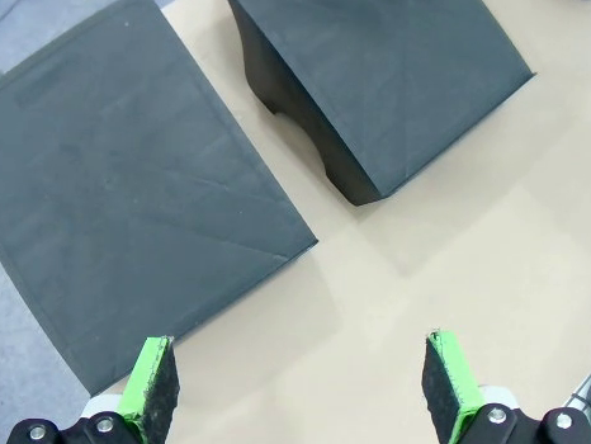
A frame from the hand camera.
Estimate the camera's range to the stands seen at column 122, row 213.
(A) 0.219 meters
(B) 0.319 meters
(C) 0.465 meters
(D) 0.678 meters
B
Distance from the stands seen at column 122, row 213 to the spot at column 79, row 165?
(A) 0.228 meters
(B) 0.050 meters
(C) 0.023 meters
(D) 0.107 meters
B
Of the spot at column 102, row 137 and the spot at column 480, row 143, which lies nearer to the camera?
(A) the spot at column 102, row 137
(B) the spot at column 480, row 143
A
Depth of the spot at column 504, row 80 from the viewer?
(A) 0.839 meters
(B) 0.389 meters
B
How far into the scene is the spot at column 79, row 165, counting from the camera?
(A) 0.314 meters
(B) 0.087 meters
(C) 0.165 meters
A
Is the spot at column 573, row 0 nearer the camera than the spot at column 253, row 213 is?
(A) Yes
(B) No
B
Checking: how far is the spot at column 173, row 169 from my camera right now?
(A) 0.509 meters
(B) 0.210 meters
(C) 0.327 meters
C
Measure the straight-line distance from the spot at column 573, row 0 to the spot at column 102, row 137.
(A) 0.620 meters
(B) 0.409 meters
A
